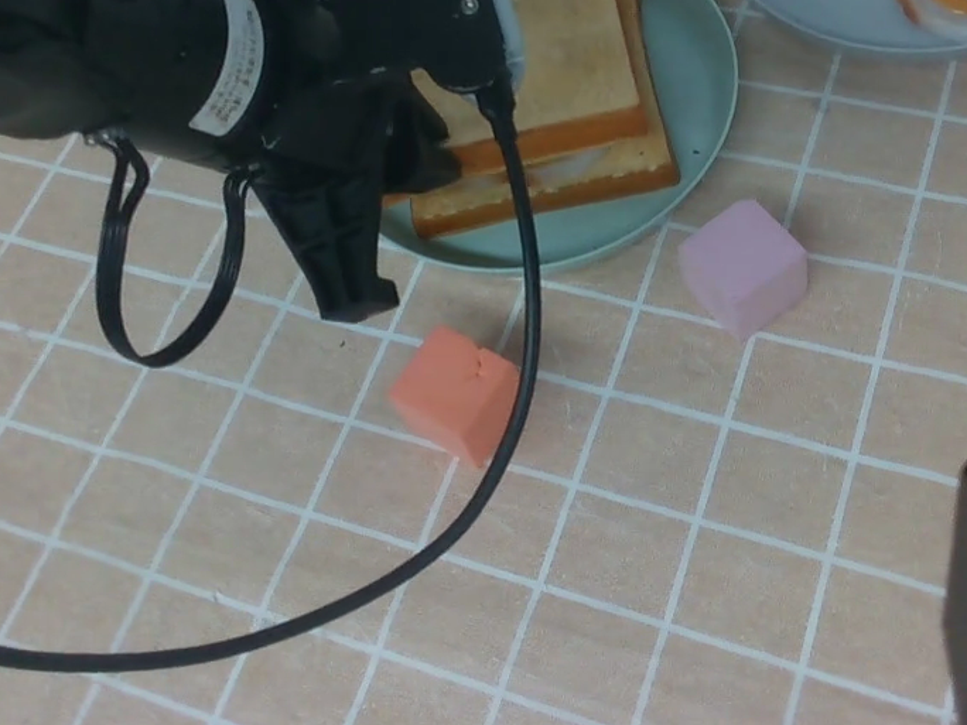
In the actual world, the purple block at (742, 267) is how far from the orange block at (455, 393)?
Roughly 0.117 metres
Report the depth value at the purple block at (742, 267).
Roughly 0.482 metres
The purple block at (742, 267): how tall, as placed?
Roughly 0.034 metres
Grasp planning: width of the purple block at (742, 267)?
Roughly 0.044 metres
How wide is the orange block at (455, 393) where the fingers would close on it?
Roughly 0.043 metres
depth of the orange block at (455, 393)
Roughly 0.474 metres
